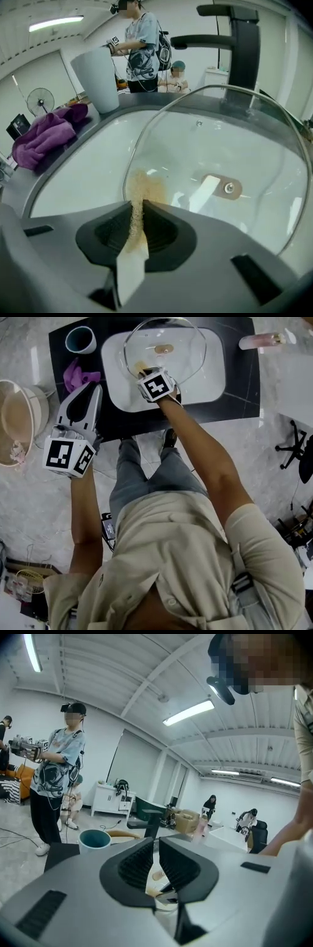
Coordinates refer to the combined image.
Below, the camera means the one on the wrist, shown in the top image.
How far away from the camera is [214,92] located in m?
1.457

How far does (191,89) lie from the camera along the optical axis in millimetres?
1970

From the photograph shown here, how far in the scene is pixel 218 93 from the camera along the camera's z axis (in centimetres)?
143.9

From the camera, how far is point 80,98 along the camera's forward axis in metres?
2.417

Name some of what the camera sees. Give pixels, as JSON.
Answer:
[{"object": "black faucet", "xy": [246, 46]}, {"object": "thin tan scrub sponge", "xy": [142, 187]}, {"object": "glass pot lid", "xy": [226, 137]}]
